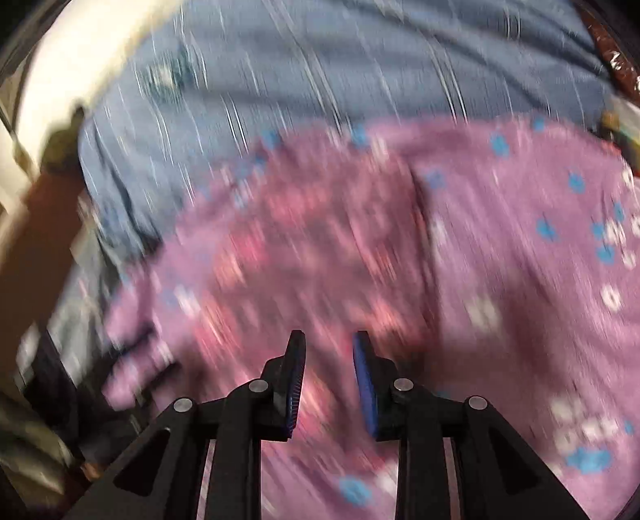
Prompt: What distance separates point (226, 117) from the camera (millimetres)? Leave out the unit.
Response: 357

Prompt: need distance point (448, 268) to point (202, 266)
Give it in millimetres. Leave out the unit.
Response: 338

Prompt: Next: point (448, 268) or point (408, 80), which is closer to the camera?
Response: point (448, 268)

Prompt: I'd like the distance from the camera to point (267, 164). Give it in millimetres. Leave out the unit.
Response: 378

